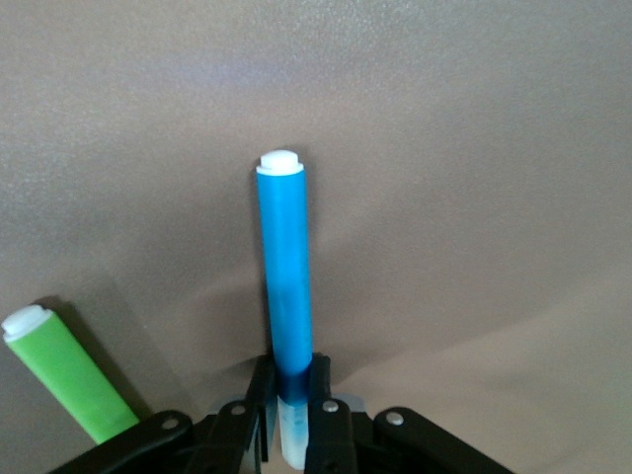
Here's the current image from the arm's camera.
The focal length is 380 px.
Operator: Please give distance of point x=546, y=271 from the blue marker at x=284, y=267.
Options: 11.4 centimeters | 18.4 centimeters
Robot: 11.4 centimeters
Operator: Please compare point x=115, y=30 and point x=558, y=139 and say which is nearer to the camera.
Options: point x=558, y=139 | point x=115, y=30
Robot: point x=115, y=30
Operator: Give me the range from the camera to the blue marker at x=284, y=267.
Options: 21.8 centimeters | 38.6 centimeters | 12.3 centimeters | 68.3 centimeters
Robot: 12.3 centimeters
Operator: I'd like to know the distance between point x=115, y=30 and point x=558, y=139.
Options: 15.3 centimeters | 53.1 centimeters | 28.5 centimeters | 8.2 centimeters
Robot: 15.3 centimeters
Operator: Give me the depth of point x=252, y=174.
Options: 12.8 centimeters | 8.1 centimeters
Robot: 12.8 centimeters
